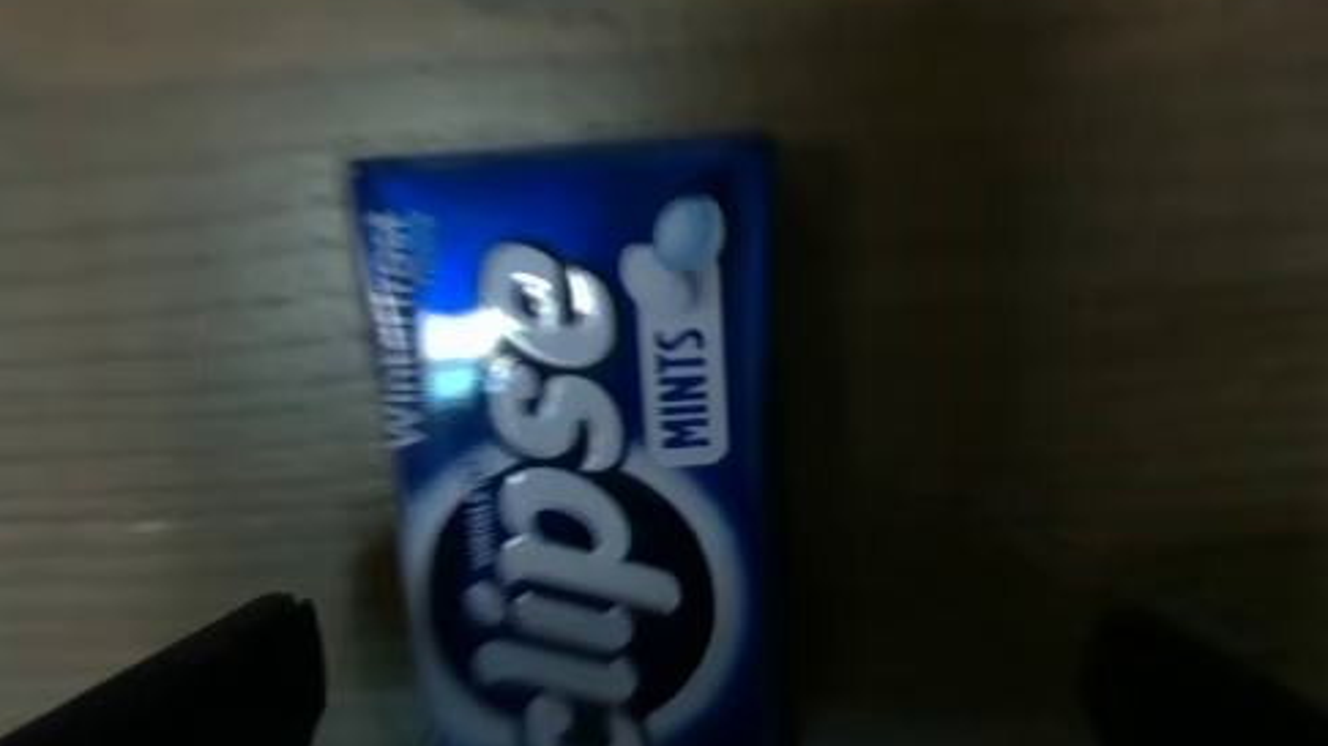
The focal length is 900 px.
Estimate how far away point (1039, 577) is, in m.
0.103
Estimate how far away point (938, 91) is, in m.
0.096
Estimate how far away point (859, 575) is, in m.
0.104
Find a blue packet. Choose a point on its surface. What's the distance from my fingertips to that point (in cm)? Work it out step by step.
Where the fingertips would meet: pixel (716, 608), depth ≈ 9.9 cm
Blue packet: pixel (564, 260), depth ≈ 7.5 cm
Forward = object depth - fingertip depth = 7.5 - 9.9 = -2.4 cm
Right of the fingertips ≈ -1.3 cm
Down from the fingertips ≈ -3.7 cm
Straight-line distance = sqrt(forward^2 + right^2 + down^2) = sqrt((-2.4)^2 + (-1.3)^2 + (-3.7)^2) = 4.6 cm
